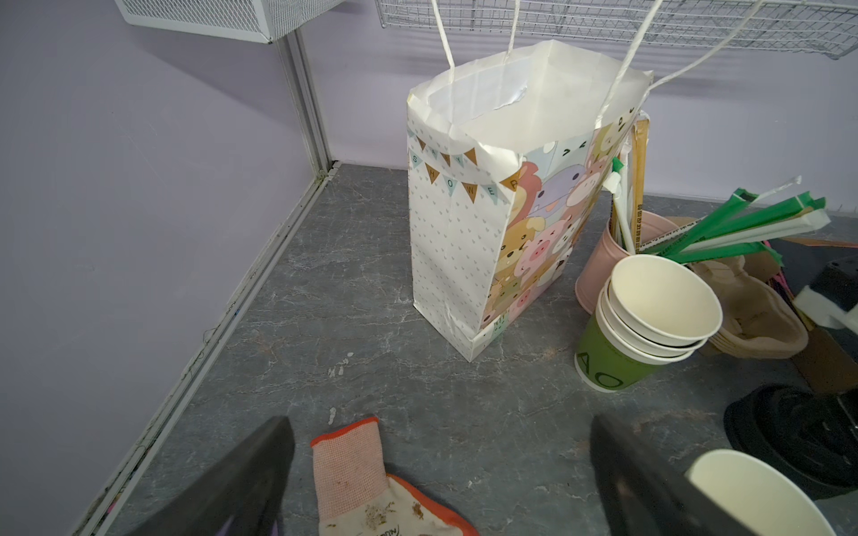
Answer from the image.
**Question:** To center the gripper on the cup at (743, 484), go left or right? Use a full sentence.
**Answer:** With the gripper as reference, the cup at (743, 484) sits to the right.

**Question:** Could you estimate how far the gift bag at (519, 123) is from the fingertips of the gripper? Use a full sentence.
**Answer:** The Euclidean distance from the gripper fingertips to the gift bag is 0.367 meters.

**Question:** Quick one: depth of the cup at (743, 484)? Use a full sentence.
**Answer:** Seen from the camera, the cup at (743, 484) lies at a depth of 0.229 meters.

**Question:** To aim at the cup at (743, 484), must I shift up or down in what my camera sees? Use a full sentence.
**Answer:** In my own camera frame, to point at the cup at (743, 484) I have to go down.

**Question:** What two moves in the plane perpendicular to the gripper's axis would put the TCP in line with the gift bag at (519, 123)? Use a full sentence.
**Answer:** The in-plane displacement from the gripper axis to the gift bag at (519, 123) amounts to 0.108 meters to the right and 0.065 meters up.

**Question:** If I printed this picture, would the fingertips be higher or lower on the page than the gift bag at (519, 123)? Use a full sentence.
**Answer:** The fingertips are lower in the picture.

